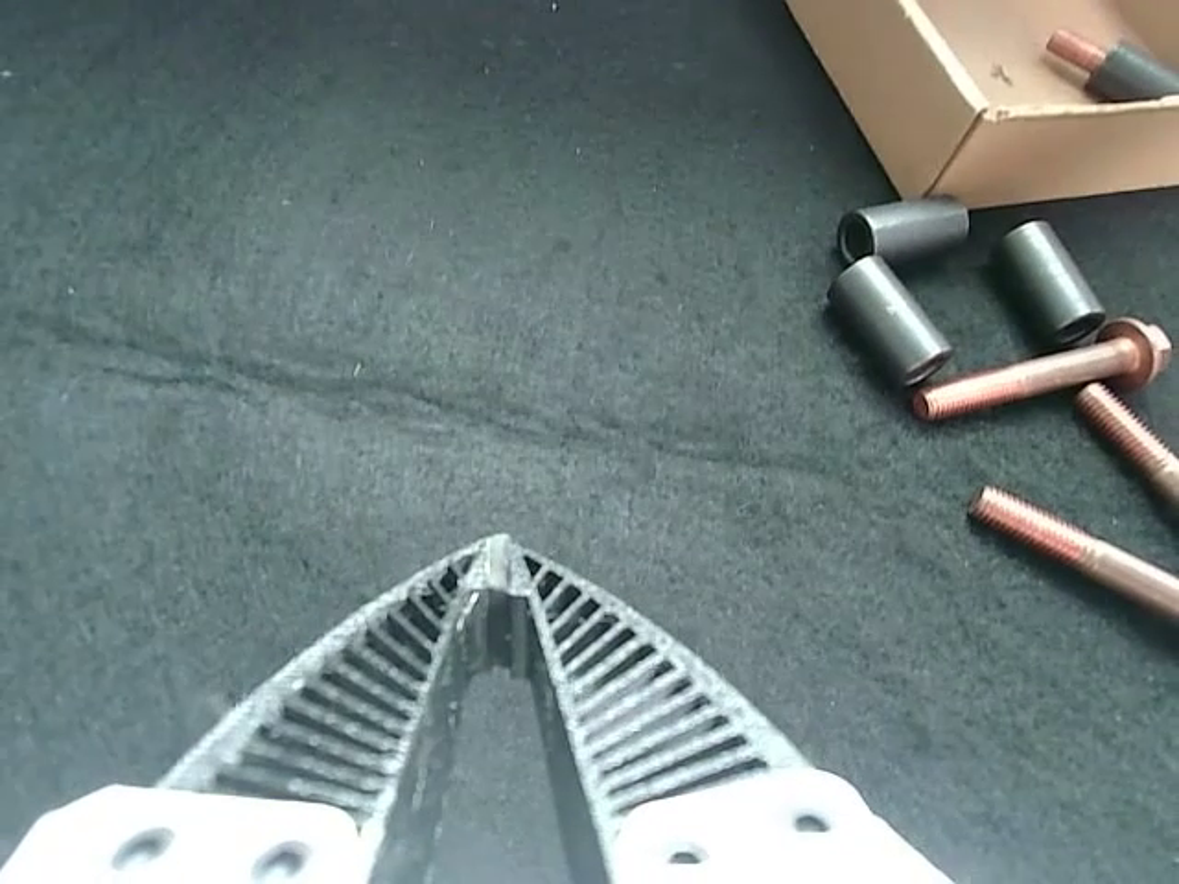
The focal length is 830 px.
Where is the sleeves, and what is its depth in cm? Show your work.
Position in the image: (888, 317)
Edges: (843, 271), (931, 375)
Apparent size = √((931 - 843)² + (375 - 271)²) = 136 px
Physical size ≈ 3.5 cm
Depth = focal length · physical size / apparent size = 830 · 3.5 / 136 = 21.4 cm
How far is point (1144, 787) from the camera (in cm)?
18.1
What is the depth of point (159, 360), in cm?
18.6
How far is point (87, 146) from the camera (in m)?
0.210
